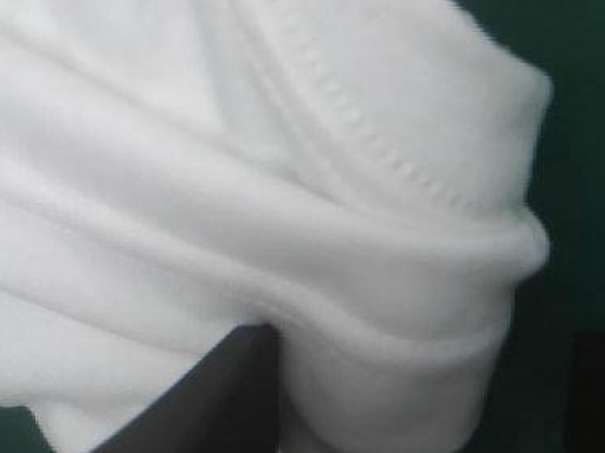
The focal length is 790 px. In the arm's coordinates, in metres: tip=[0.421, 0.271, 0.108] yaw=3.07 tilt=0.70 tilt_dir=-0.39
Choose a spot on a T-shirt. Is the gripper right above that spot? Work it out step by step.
T-shirt: at (383, 230)
Going straight down, the gripper lands at: (421, 385)
Error right in the picture ≈ 0.001 m
Error up in the picture ≈ 0.026 m
Picture right, in the arm's axes = (cos(yaw), sin(yaw)) = (cos(3.07), sin(3.07)) = (-0.997, 0.072)
Picture up, in the arm's axes = (-sin(yaw), cos(yaw)) = (-0.072, -0.997)
Move = error right * picture right + error up * picture up = 0.001 * (-0.997, 0.072) + 0.026 * (-0.072, -0.997) = (-0.003, -0.026) m
Goal = tip + move = (0.421, 0.271) + (-0.003, -0.026) = (0.418, 0.245) m
Distance to move = sqrt((-0.003)^2 + (-0.026)^2) = 0.026 m
Lined up (within 0.02 m)? 0.026 >= 0.02, so no
